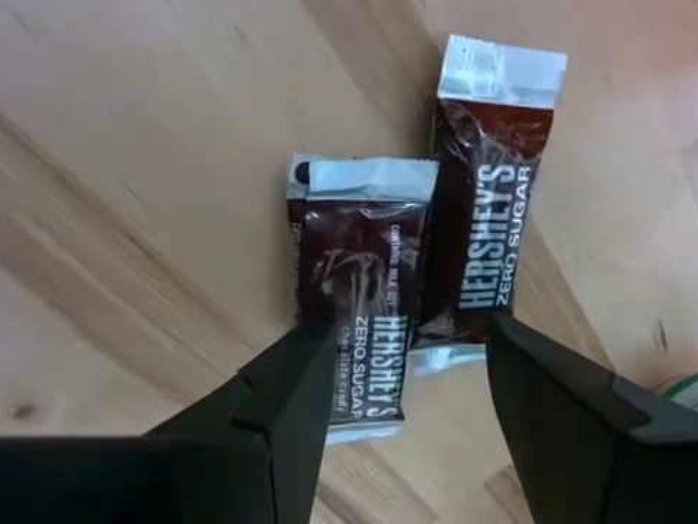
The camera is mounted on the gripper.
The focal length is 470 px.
Can you tell how far the spot at pixel column 261, row 331 is from the camera?
=> 113mm
Depth to the spot at pixel column 634, row 44, please.
=> 107mm
what is distance of the spot at pixel column 111, row 204 to the camera
=> 98mm
In terms of distance from the camera, does the spot at pixel column 420, row 127 exceed the spot at pixel column 643, row 315?
=> No
Please report the distance between the lens and the spot at pixel column 71, row 361.
=> 107mm
Give me the depth of the spot at pixel column 137, row 386.
=> 112mm
